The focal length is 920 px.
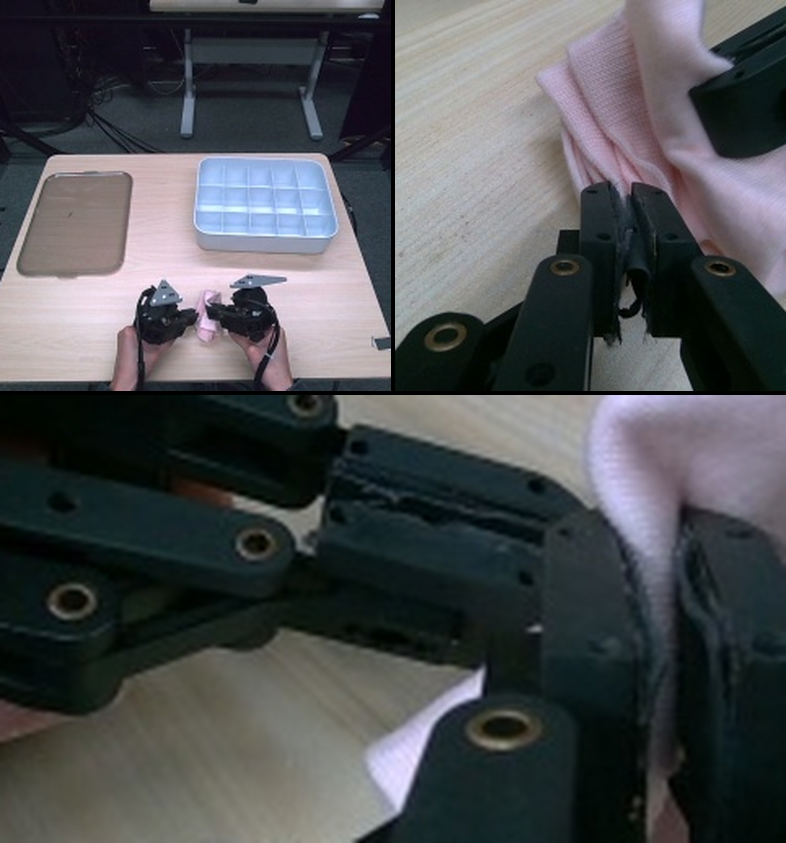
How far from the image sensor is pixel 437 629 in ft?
0.39

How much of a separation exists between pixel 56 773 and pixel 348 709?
6.8 cm

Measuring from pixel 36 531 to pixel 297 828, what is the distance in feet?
0.24

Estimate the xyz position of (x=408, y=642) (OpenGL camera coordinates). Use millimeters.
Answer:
(2, -3, -127)

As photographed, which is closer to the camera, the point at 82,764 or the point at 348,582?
the point at 348,582

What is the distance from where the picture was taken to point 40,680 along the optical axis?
112 millimetres

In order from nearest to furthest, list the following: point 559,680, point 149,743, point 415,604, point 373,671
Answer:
point 559,680
point 415,604
point 373,671
point 149,743

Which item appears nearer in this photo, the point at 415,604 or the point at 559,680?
the point at 559,680

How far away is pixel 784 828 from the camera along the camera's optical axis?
0.233ft

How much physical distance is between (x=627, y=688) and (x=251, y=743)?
11.5 cm

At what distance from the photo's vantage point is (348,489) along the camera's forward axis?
0.13m

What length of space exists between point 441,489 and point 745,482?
0.05m

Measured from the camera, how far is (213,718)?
0.611ft

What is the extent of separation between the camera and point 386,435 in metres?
0.14

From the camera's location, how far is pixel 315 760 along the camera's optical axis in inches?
6.68

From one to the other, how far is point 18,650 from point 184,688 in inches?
3.41

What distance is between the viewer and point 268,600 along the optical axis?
122 millimetres

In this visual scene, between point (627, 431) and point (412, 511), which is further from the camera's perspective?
point (412, 511)

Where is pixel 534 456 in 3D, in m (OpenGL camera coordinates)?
(0.027, 0.031, -0.170)

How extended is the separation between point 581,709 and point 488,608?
0.129 feet

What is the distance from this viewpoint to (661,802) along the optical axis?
9.3 centimetres

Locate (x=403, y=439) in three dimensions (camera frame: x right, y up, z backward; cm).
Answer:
(0.2, 2.7, -13.6)

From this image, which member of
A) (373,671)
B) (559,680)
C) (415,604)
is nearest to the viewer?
(559,680)
